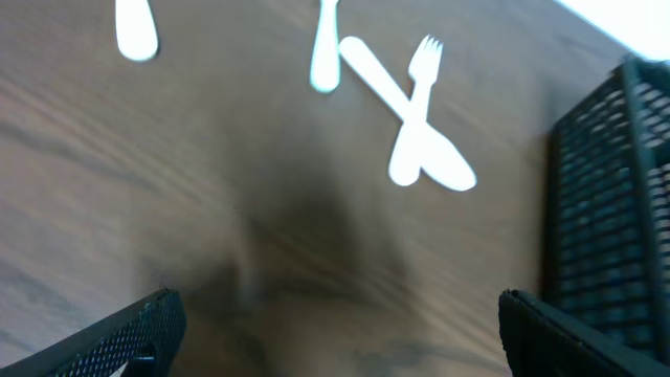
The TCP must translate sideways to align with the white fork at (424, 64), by 8.2 centimetres right.
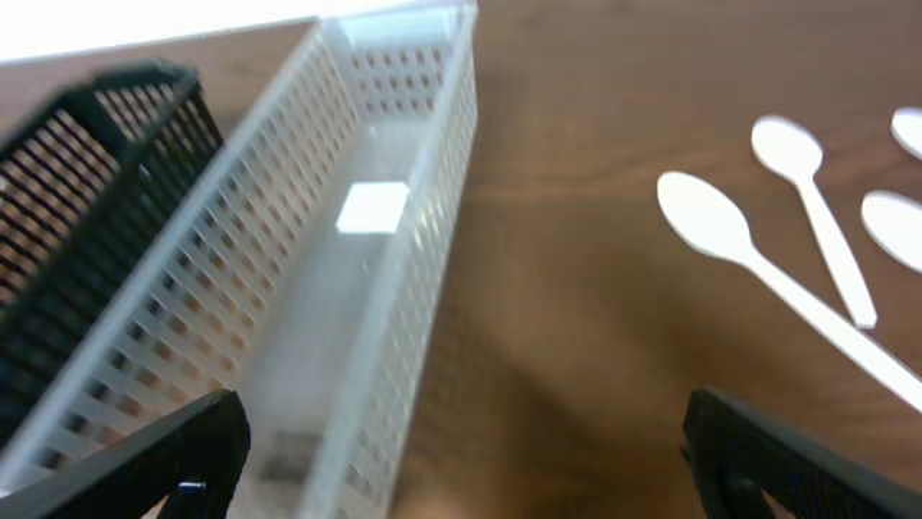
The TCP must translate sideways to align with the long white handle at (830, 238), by 21.1 centimetres right.
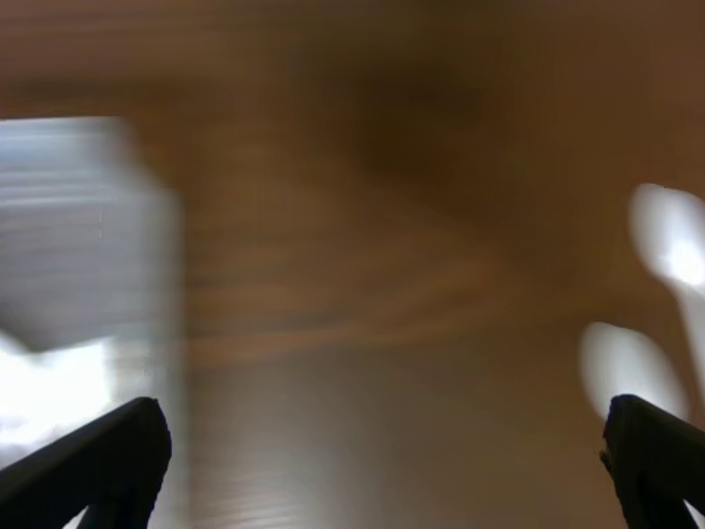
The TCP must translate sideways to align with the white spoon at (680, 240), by 18.0 centimetres right.
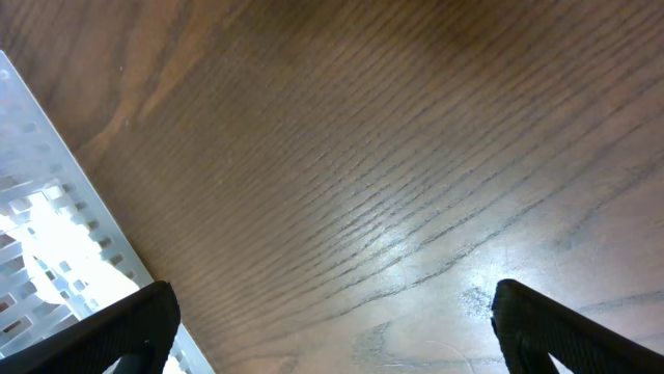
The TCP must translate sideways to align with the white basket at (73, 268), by 15.4 centimetres left.
